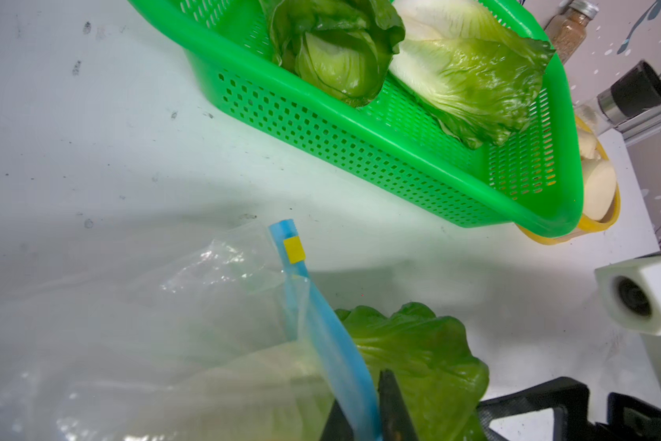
What side-to-side motion aligns the claw with the green basket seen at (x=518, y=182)? I need it in cm.

I'd say 17.0 cm to the right.

Find the distance between the green basket and the camera. I need it in cm.

That's 29.5 cm.

Could you work out how far sideways the hand has to go to line up with the yellow bowl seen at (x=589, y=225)? I need it in cm.

From here, 26.4 cm to the right.

If we only count the gripper's forward direction, how far is the yellow bowl from the fingertips? I need it in cm.

22.0 cm.

